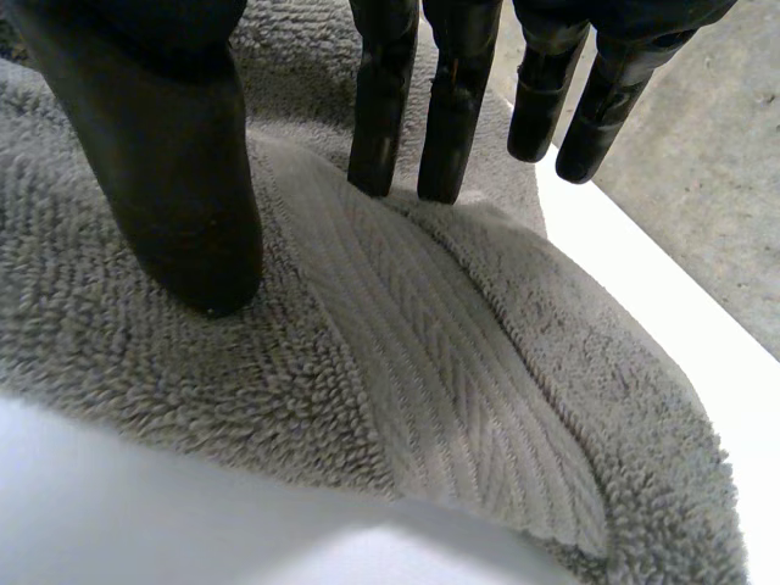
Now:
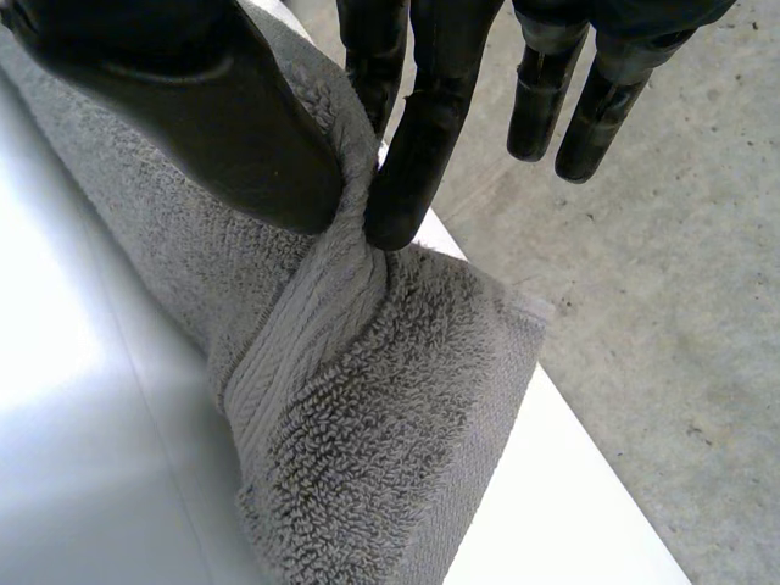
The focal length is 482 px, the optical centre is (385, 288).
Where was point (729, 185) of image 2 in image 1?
out of view
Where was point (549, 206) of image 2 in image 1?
[745, 109]
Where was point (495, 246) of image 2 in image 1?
[660, 183]
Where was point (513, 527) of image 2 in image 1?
out of view
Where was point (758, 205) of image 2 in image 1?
out of view
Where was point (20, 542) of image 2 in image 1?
out of view
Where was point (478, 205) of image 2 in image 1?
[627, 131]
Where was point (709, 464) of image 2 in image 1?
out of view
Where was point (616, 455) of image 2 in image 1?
out of view
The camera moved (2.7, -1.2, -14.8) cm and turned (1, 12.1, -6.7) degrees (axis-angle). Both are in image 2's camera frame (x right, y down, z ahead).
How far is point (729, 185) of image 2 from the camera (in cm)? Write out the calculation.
Match in image 1: out of view, so can't triangulate
Depth by eye ≈ 54.2 cm
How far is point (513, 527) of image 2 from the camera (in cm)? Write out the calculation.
Match in image 1: out of view, so can't triangulate
Depth by eye ≈ 33.3 cm
